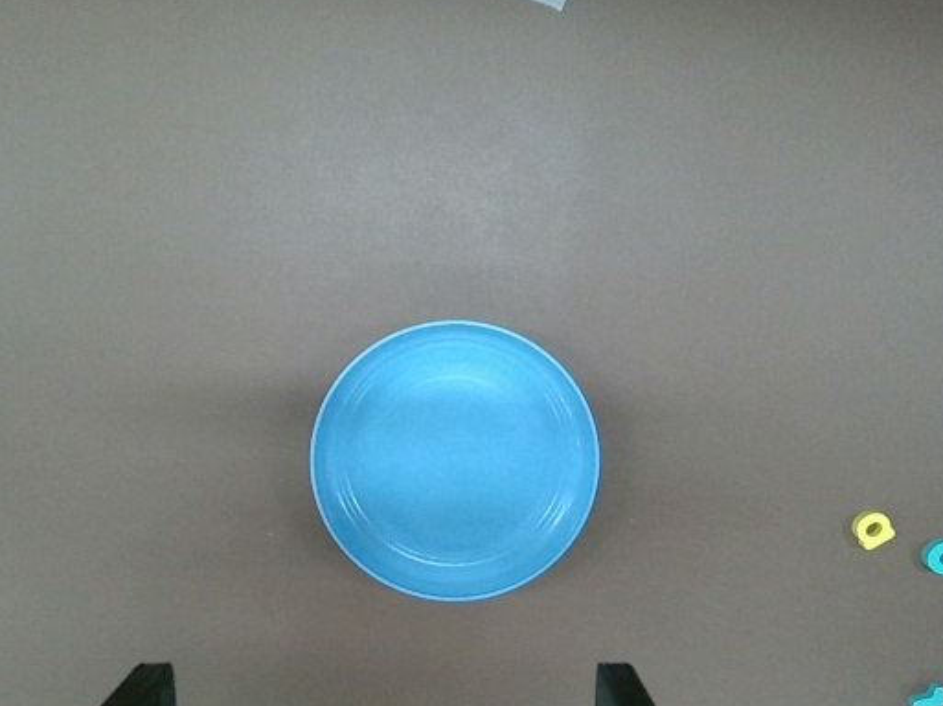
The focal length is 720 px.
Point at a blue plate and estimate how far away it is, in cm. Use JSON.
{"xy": [456, 438], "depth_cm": 50.7}
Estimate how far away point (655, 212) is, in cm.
47.9
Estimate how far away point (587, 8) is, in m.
0.46
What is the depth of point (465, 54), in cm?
46.0
